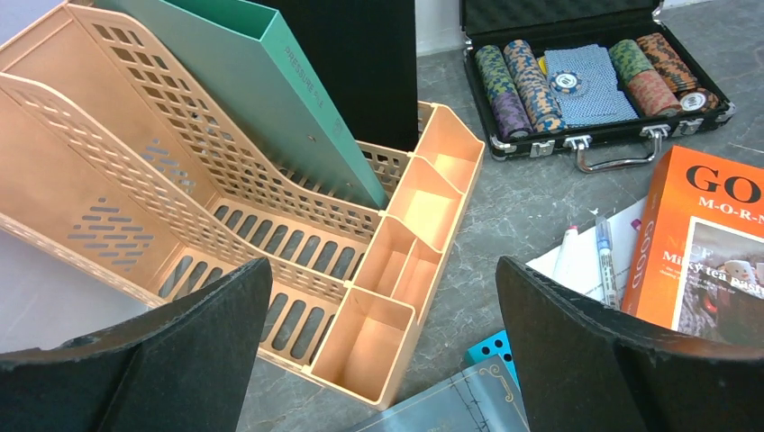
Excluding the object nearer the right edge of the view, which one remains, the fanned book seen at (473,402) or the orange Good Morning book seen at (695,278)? the fanned book
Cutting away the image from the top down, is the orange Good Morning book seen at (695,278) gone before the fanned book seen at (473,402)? yes
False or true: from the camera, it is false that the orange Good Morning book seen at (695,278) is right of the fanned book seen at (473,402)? false
